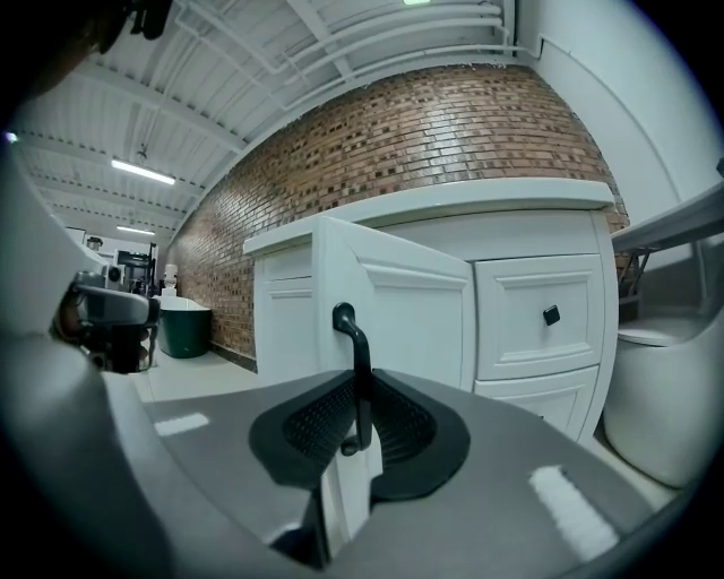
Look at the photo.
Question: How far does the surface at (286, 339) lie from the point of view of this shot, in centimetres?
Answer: 45.4 cm

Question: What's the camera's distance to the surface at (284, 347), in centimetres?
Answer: 45.7 cm

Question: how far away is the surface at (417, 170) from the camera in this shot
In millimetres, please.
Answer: 783 mm

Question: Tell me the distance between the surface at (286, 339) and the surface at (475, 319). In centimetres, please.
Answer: 46.6 cm

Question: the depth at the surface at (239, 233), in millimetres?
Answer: 1482 mm

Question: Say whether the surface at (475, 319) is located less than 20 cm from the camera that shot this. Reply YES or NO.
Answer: NO

